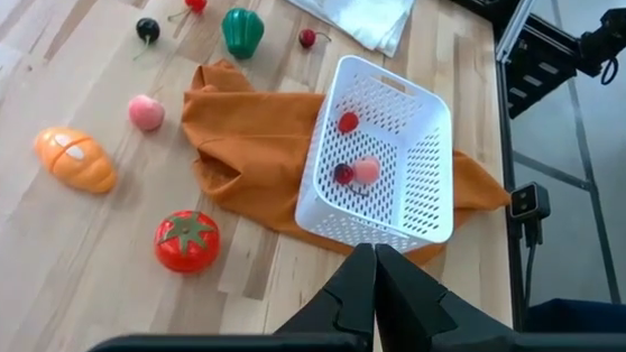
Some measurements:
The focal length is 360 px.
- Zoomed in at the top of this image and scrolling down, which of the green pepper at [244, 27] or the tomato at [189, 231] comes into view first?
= the green pepper
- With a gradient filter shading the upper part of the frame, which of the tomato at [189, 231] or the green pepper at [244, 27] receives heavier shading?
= the green pepper
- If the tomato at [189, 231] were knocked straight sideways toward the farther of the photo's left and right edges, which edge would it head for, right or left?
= right
